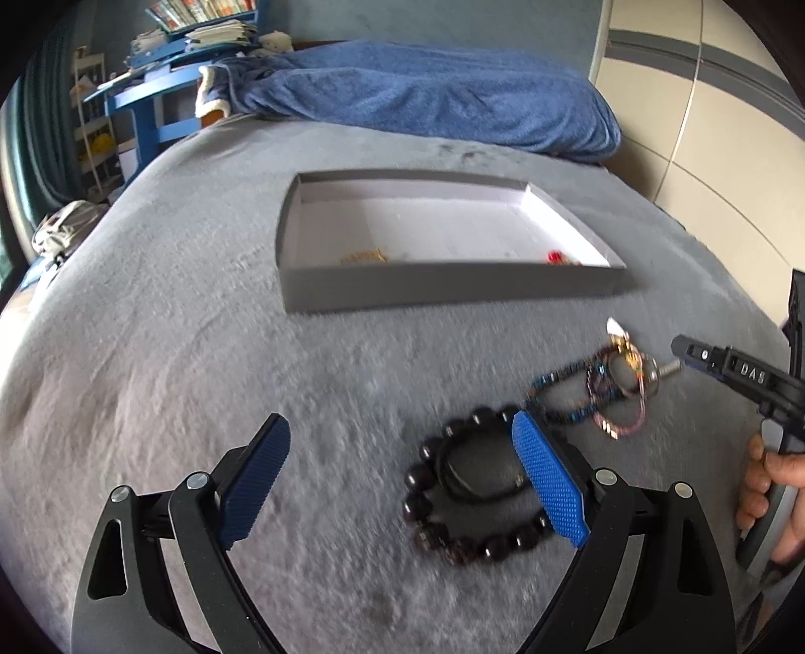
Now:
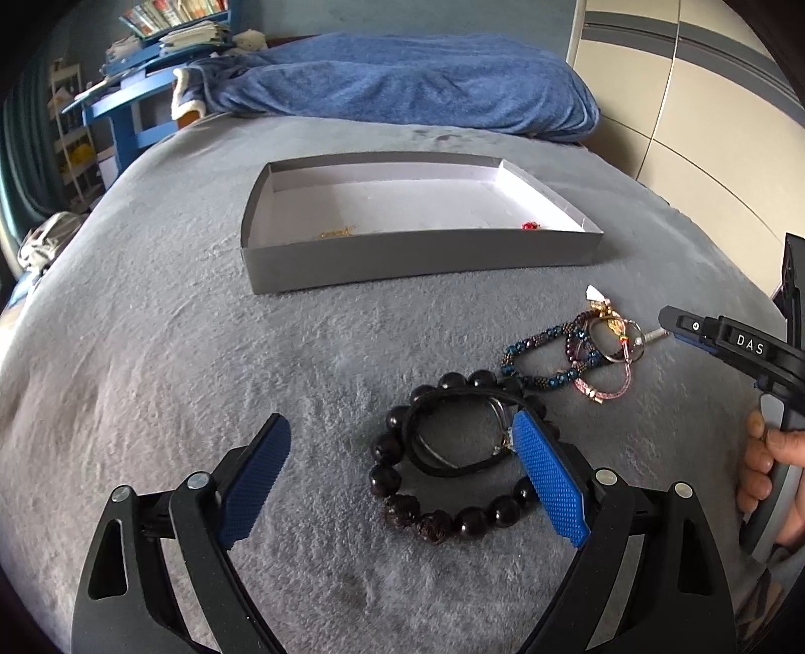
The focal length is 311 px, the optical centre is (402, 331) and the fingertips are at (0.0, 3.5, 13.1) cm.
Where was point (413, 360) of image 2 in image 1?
[444, 391]
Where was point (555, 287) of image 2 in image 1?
[577, 320]
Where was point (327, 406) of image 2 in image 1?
[361, 433]
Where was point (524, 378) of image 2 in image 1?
[547, 412]
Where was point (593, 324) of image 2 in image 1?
[612, 358]
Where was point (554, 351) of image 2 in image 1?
[576, 385]
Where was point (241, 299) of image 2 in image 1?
[271, 316]
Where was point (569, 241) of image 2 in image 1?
[592, 275]
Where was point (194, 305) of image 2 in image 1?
[222, 318]
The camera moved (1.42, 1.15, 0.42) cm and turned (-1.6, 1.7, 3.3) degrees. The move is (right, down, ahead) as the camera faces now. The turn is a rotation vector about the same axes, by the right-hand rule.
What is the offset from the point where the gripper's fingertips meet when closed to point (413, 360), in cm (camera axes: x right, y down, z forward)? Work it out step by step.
Match in image 1: (444, 391)
Lens distortion: small
With the camera's turn undone = (444, 391) rotated by (1.6, -1.7, -3.3) degrees = (438, 380)
Disparity in x = 438 - 413 = 25 px
Pixels from centre = 438 - 402 = 36 px
Depth = (focal length * move right - pixels from centre * move ahead) / disparity = (311 * 1.42 - 36 * 0.42) / 25 = (441.62 - 15.12) / 25 = 426.5 / 25 = 17.1 cm
Right of the camera = (x - centre x) * depth / focal length = (413 - 402) * 17.1 / 311 = 0.6 cm
Down from the camera = (y - centre y) * depth / focal length = (360 - 331) * 17.1 / 311 = 1.6 cm
From the fingertips = (right, down, depth) - fingertips = (0.6, 1.6, 17.1) - (0.0, 3.5, 13.1) = (0.6, -1.9, 4.0) cm
Would closing now pinch that exact spot? no
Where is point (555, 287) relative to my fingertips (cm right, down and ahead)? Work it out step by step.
Match in image 1: (577, 320)
Lens distortion: too large to triangulate
Depth ~ 22.7 cm
Right of the camera ~ 12.3 cm
Down from the camera ~ -3.6 cm
From the fingertips = (right, down, depth) - fingertips = (12.3, -3.6, 22.7) - (0.0, 3.5, 13.1) = (12.3, -7.1, 9.6) cm
Would closing now pinch that exact spot? no
